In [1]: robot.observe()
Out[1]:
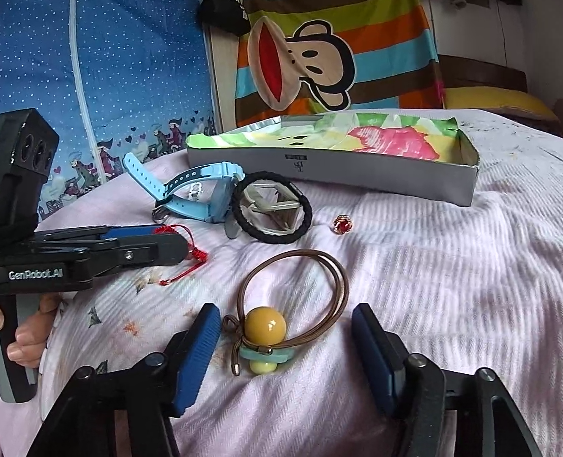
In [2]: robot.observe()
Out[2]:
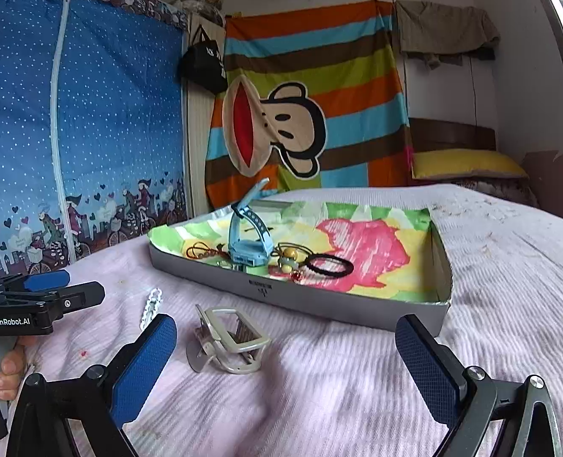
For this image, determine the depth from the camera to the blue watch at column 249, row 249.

Roughly 32.1 centimeters

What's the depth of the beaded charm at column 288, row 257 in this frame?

Roughly 29.4 centimeters

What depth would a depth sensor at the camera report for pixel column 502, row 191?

Roughly 92.4 centimeters

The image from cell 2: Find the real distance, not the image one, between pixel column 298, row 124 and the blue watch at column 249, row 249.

Roughly 145.5 centimeters

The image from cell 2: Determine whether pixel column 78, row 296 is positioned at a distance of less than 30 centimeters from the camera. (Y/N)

Y

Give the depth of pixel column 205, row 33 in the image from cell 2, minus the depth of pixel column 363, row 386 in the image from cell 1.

119.1 centimeters

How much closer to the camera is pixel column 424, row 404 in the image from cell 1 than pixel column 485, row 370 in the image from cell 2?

6.7 centimeters

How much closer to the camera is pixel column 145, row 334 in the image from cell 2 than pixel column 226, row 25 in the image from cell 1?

106.5 centimeters

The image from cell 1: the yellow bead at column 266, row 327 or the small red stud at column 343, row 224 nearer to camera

The yellow bead

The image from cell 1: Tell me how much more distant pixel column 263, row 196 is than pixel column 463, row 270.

Roughly 7.4 centimeters

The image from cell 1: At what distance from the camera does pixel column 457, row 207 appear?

Roughly 16.7 centimeters

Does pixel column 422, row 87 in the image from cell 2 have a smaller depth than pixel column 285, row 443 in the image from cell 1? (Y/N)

N

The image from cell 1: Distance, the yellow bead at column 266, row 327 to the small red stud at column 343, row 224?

Roughly 10.8 centimeters

